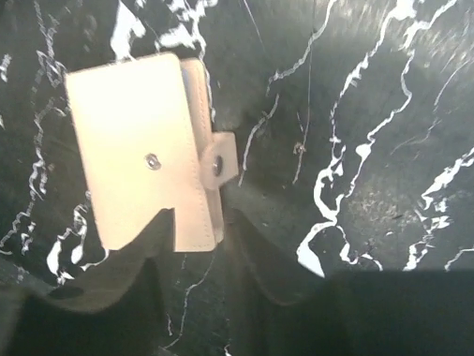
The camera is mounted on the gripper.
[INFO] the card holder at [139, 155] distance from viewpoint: 21.5 centimeters.
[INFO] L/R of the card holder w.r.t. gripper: Left.
